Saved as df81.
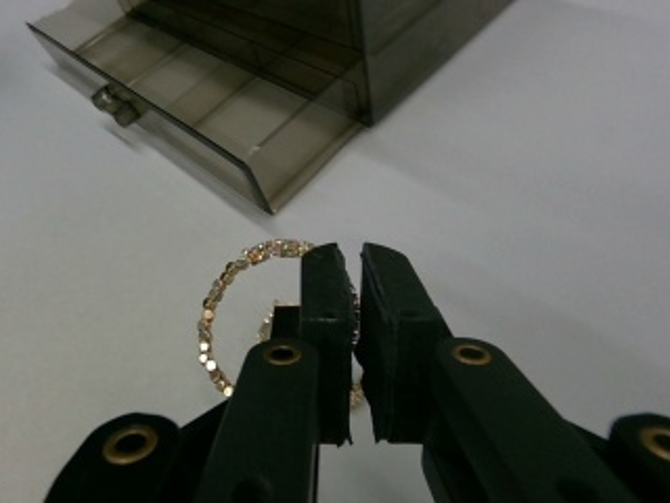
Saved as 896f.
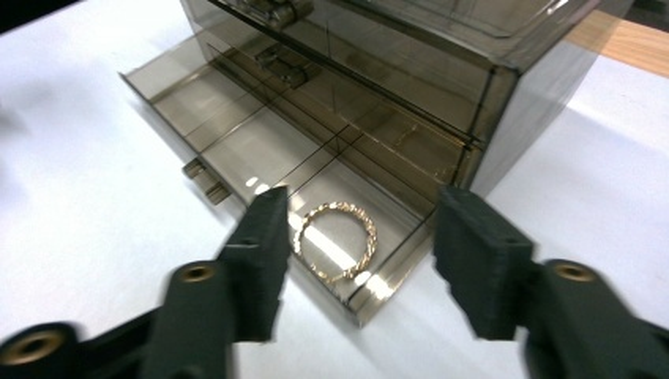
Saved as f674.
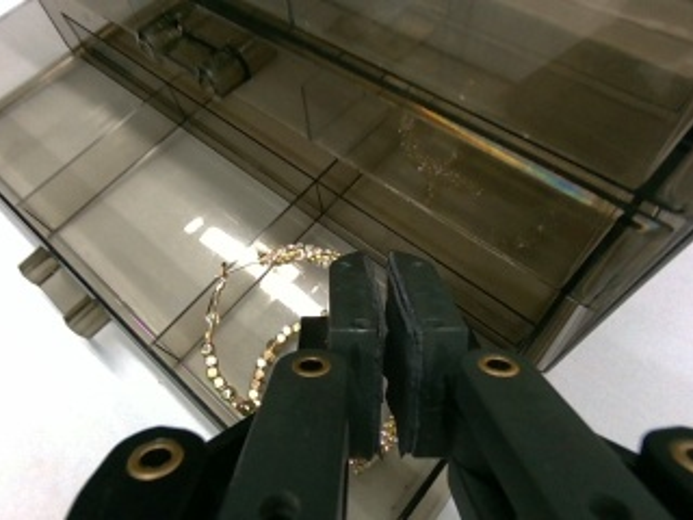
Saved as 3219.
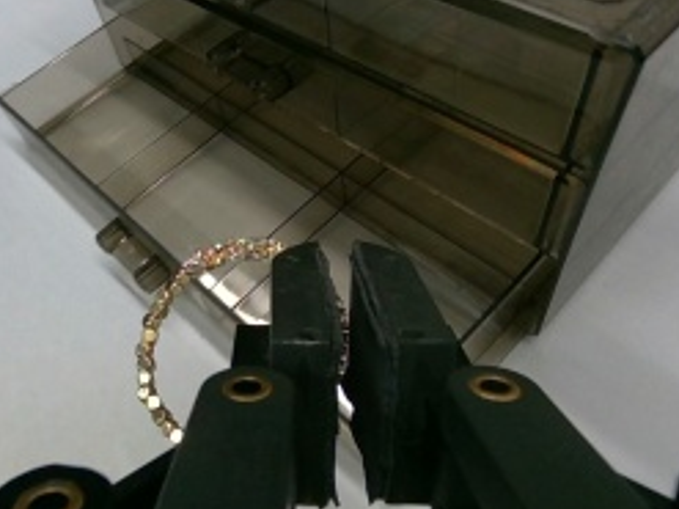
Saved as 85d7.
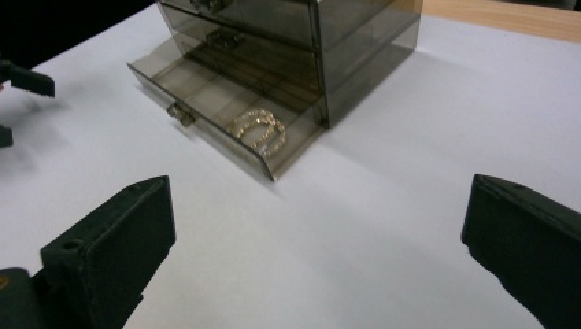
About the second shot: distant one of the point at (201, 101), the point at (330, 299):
point at (201, 101)
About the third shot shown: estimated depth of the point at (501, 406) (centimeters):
6.1
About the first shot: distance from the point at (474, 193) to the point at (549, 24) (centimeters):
12.2
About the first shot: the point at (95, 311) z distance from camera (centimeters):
17.8
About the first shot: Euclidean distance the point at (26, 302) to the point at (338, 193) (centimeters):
14.1
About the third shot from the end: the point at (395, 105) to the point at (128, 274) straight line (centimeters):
10.7
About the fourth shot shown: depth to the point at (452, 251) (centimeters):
19.8
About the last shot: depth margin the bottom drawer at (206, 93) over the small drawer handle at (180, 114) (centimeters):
4.3
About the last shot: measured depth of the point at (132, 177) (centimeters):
25.3
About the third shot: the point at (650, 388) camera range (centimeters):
12.7
